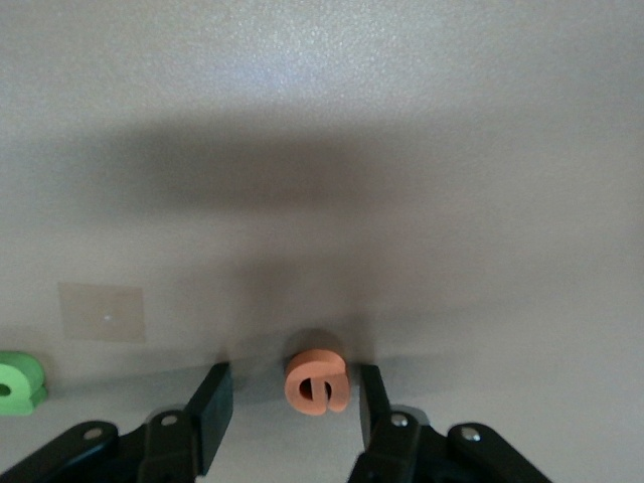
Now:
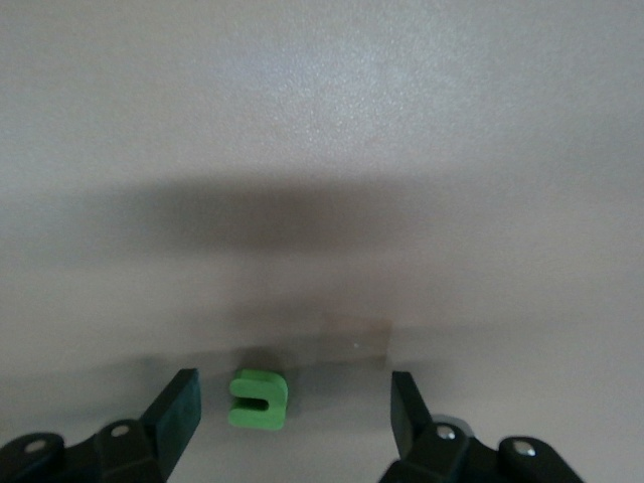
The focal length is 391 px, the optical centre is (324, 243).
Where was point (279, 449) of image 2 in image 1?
[49, 435]
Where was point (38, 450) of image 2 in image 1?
on the gripper
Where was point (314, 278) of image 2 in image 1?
[35, 247]
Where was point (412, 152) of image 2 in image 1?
[113, 87]
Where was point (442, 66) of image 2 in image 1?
out of view
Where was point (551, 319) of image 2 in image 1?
[324, 282]
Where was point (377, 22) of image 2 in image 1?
out of view
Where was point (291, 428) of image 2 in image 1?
[57, 413]
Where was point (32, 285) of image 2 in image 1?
out of view
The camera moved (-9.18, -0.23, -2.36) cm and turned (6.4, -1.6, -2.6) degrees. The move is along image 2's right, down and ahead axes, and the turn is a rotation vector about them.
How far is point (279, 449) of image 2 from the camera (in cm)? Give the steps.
Match in image 1: (49, 435)
Lens distortion: small
Without the rotation = (49, 435) rotated by (-6.4, 1.6, 2.6) degrees = (39, 475)
Parallax in x = 39 - 279 = -240 px
Pixels from centre = 39 - 324 = -285 px
Depth = (focal length × move right - pixels from centre × move ahead) / parallax = (391 × (-9.18) - (-285) × (-2.36)) / (-240) = (-3589.38 - 672.6) / (-240) = -4261.98 / (-240) = 17.8 cm
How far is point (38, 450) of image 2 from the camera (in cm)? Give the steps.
Match in image 1: it moves with the camera, so can't triangulate
Estimated depth ≈ 9.9 cm
